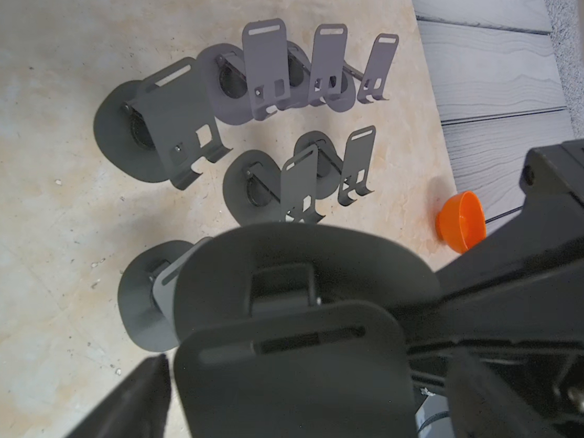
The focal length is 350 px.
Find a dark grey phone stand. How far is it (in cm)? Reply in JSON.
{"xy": [154, 116], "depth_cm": 25.1}
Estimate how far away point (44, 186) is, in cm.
25.5
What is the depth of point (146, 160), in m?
0.306
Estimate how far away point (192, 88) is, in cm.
27.1
